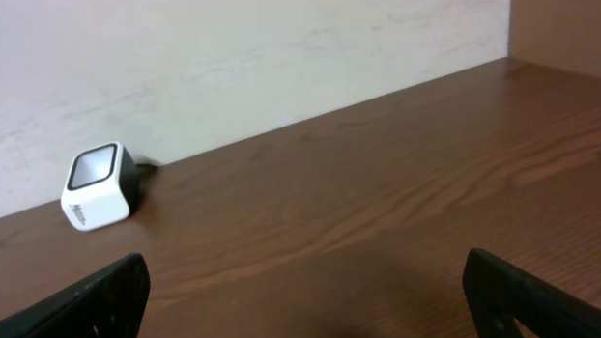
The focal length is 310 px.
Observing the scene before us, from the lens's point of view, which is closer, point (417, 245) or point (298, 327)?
point (298, 327)

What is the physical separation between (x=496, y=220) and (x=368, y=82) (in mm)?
373

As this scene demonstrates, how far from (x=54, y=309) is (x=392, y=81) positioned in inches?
24.39

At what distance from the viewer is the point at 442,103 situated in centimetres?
52.2

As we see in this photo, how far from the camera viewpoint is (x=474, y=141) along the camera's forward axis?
1.342ft

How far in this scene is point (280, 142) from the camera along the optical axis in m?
0.557

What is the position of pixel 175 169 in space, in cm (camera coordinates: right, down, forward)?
(-23.0, 0.1, 57.6)

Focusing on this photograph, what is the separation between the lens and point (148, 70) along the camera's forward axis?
0.516 metres

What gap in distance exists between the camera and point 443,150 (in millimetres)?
411

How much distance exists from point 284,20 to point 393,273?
0.430 metres

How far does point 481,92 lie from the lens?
0.518 meters

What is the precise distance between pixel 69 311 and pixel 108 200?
445mm

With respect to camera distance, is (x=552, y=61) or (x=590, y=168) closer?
(x=590, y=168)

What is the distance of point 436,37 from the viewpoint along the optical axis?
0.577 m

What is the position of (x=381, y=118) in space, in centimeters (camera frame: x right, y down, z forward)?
(13.8, -8.7, 53.6)

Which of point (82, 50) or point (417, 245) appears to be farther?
point (82, 50)

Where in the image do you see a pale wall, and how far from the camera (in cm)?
(236, 53), 52.8 cm

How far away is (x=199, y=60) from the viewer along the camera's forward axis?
522 mm
